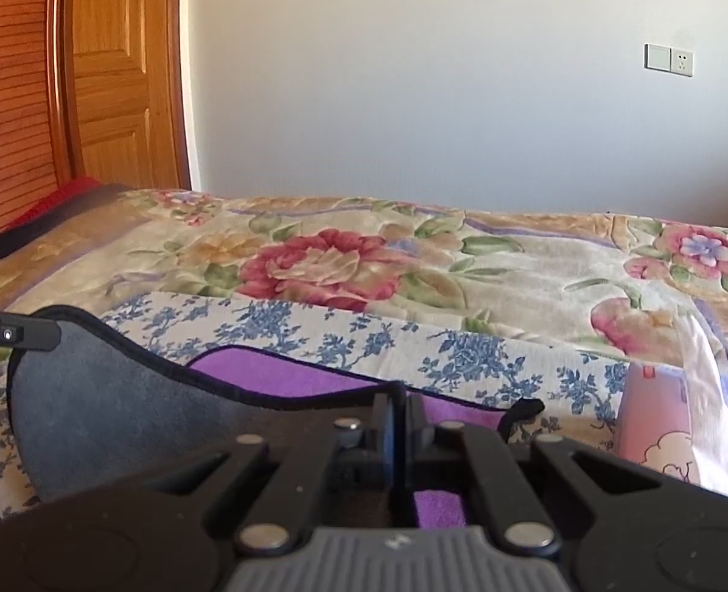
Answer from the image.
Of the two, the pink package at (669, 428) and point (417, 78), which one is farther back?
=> It's point (417, 78).
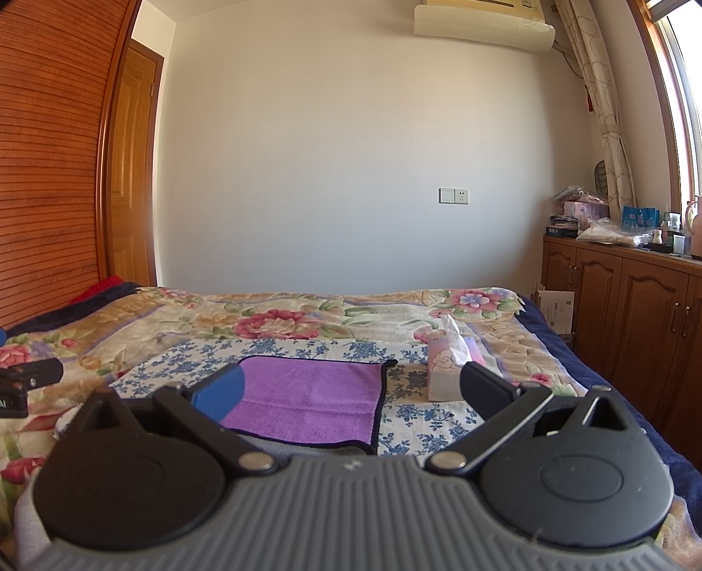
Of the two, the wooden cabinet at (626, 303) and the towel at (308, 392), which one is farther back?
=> It's the wooden cabinet.
